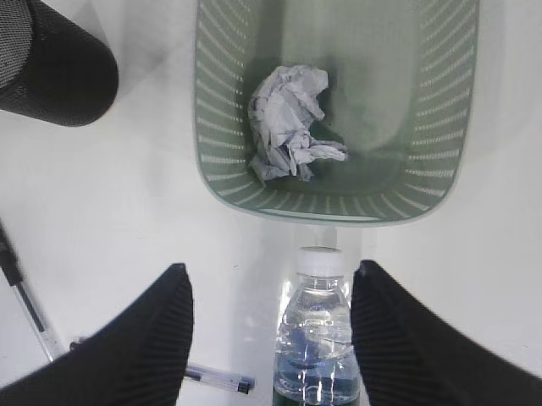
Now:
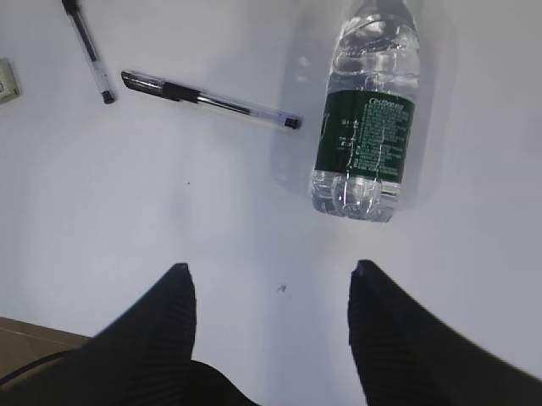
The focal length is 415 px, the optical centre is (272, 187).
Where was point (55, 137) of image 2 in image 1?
out of view
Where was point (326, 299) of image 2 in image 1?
out of view
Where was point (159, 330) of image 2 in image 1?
on the gripper
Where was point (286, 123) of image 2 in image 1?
[239, 389]
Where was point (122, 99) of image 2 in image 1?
hidden
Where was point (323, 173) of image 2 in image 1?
out of view
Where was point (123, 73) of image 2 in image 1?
[72, 343]
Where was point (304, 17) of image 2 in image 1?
[245, 278]
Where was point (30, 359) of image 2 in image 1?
out of view
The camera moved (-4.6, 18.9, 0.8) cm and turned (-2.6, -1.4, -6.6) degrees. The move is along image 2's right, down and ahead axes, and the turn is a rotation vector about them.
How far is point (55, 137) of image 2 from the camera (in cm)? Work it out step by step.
In image 1: out of view, so can't triangulate
Depth by eye: about 36.4 cm
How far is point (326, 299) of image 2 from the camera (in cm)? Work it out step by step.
In image 1: out of view, so can't triangulate
Depth by eye: about 32.8 cm
